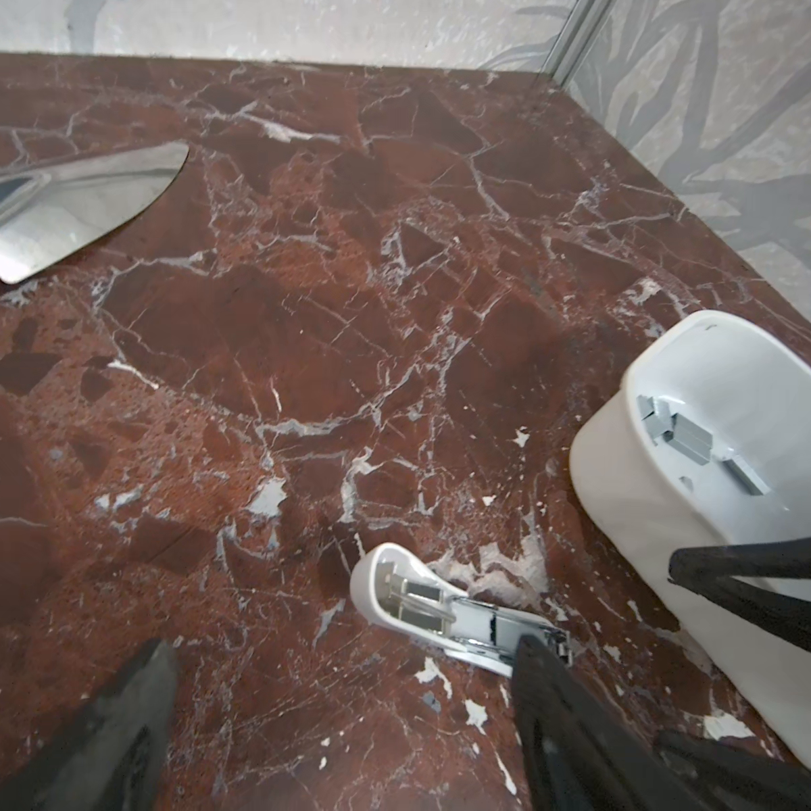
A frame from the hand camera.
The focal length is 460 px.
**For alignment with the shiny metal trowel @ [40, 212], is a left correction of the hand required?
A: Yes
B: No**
A

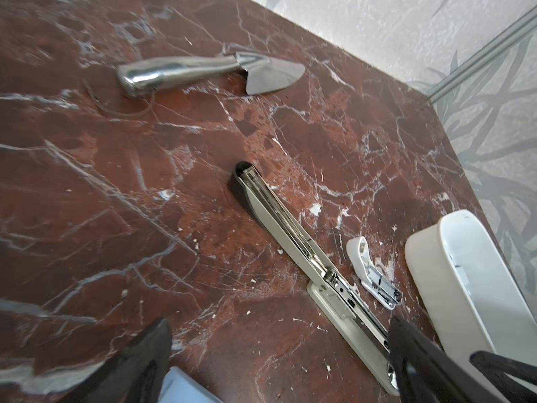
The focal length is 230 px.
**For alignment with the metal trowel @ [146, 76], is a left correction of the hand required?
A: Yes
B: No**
A

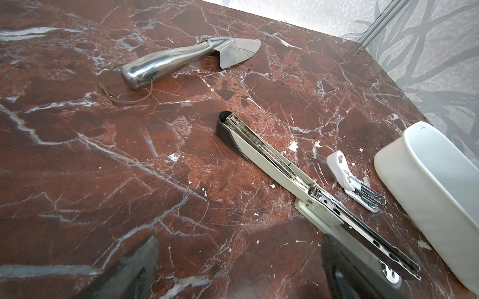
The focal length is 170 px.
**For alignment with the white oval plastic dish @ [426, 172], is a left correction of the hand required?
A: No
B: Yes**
A

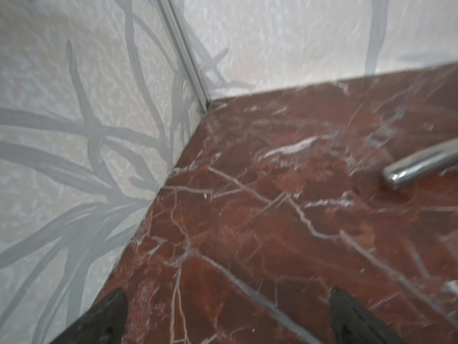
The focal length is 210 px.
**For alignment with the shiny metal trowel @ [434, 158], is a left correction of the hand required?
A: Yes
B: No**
B

